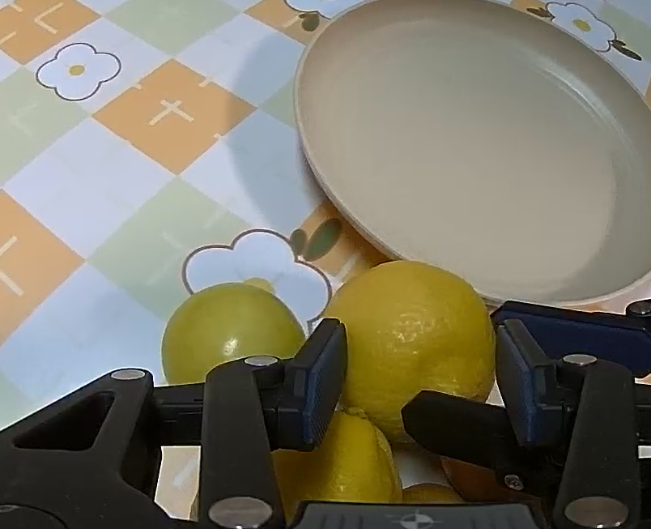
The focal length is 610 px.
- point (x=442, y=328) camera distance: 165 millimetres
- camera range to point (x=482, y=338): 168 millimetres
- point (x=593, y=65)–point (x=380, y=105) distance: 135 millimetres
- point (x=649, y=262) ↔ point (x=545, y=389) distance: 166 millimetres
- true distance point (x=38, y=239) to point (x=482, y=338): 173 millimetres
